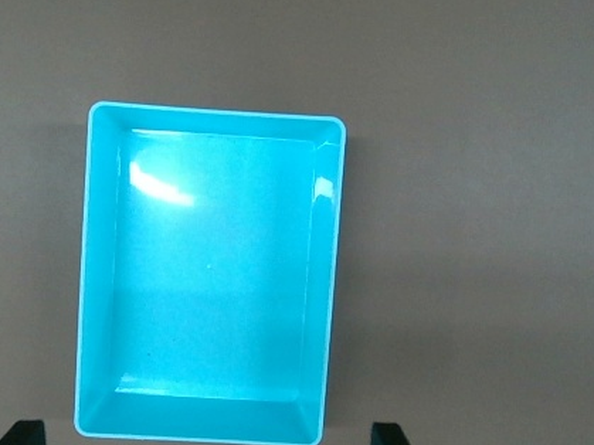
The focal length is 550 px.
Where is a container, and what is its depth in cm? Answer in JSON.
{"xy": [211, 206], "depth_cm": 61.8}
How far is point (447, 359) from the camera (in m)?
0.639
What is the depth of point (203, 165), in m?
0.615
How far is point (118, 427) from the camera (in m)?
0.546
